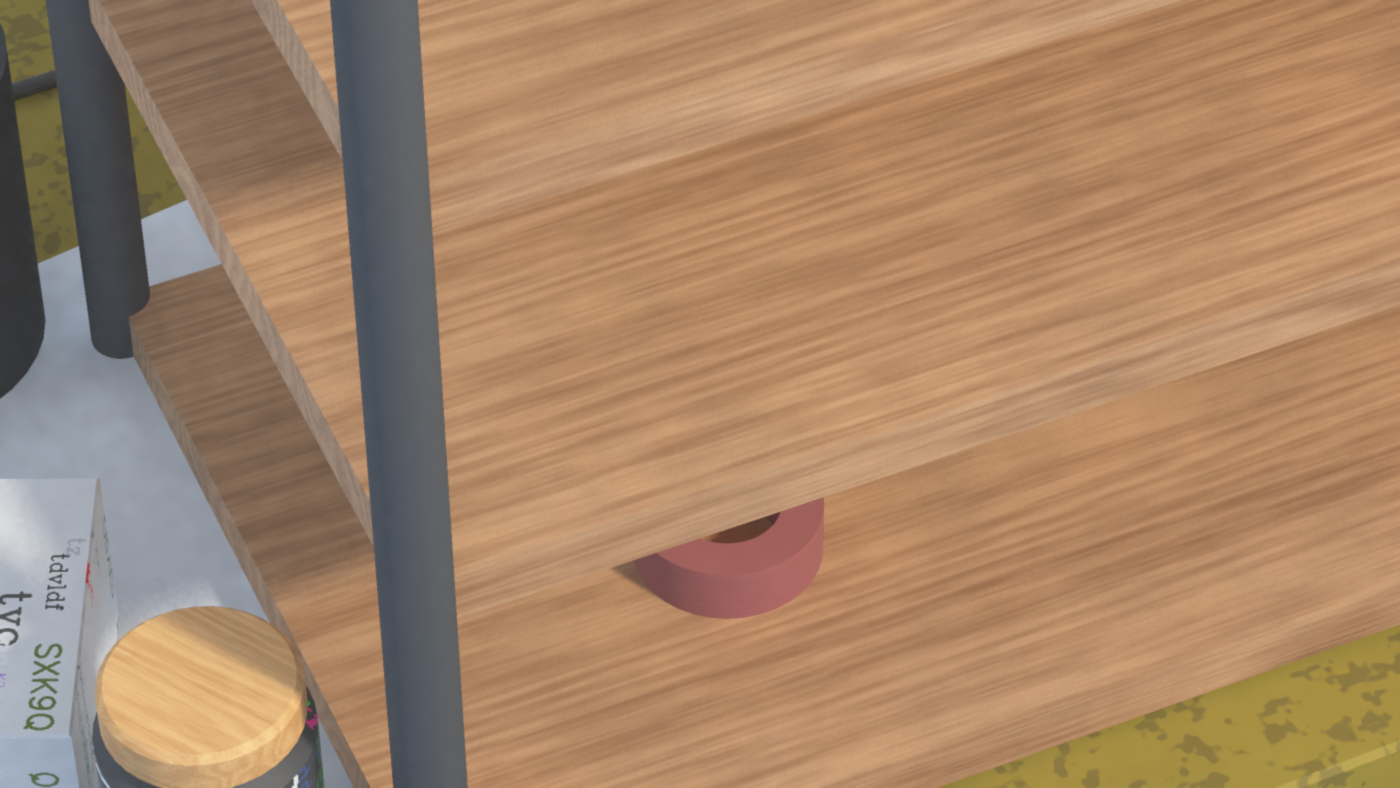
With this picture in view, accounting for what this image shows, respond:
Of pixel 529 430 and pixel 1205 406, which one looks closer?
pixel 529 430

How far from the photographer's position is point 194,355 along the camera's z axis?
5.047ft

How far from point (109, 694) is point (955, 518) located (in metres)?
0.28

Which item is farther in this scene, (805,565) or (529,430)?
(805,565)

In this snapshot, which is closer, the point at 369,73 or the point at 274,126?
the point at 369,73

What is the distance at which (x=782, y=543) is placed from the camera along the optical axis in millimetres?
1457

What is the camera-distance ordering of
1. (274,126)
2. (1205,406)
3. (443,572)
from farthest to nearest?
(1205,406) → (274,126) → (443,572)

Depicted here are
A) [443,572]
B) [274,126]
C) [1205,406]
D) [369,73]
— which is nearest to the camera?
[369,73]

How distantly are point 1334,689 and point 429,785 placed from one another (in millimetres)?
293

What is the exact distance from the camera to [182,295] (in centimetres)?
155.6

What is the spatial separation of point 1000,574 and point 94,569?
0.26 meters

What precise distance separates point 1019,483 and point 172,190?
0.30 metres

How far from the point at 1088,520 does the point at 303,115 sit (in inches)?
10.48

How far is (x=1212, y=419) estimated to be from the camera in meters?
1.52

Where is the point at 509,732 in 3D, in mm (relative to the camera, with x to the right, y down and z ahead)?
(-54, 96, 1433)

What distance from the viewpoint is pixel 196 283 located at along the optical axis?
1.56 metres

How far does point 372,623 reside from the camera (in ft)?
4.80

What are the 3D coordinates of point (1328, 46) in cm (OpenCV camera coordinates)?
(17.8, -9.8, 142.5)

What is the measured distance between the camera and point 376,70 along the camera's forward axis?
114.4cm

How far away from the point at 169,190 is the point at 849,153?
1.008 ft

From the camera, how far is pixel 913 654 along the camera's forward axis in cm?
145.3

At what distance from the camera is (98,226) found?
1.52 m

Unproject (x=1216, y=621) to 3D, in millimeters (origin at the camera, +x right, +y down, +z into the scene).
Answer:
(150, 66, 1461)
